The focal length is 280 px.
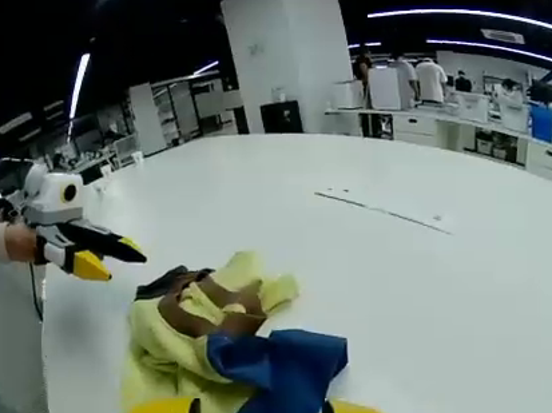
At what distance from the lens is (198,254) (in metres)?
0.422

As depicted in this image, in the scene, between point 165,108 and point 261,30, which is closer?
point 261,30

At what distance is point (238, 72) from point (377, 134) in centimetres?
191.9

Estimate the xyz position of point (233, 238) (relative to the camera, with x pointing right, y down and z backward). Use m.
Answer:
(-0.069, 0.051, -0.451)

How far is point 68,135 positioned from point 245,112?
4215 millimetres

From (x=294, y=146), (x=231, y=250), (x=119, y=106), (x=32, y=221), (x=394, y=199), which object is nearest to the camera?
(x=32, y=221)

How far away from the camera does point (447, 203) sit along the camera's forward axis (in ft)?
1.531

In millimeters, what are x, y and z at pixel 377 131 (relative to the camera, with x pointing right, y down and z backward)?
(1334, -1039, -3506)

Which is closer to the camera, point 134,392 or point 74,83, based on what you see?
point 134,392

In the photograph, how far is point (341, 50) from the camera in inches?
119.16

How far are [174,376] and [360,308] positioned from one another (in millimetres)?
196

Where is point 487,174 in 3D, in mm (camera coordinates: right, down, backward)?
(574, -124, -615)

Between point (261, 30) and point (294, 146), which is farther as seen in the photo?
point (261, 30)

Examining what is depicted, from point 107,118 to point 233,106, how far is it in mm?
3428

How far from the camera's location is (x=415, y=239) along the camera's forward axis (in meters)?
0.371

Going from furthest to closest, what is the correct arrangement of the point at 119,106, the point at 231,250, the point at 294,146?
the point at 119,106
the point at 294,146
the point at 231,250

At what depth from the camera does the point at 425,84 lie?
3.329 m

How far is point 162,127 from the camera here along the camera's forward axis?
5897 millimetres

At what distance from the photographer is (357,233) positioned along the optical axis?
0.409m

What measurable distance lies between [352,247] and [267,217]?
0.180m

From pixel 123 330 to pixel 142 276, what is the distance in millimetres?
121

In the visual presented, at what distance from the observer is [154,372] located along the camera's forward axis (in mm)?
214

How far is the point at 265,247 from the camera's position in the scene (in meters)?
0.407
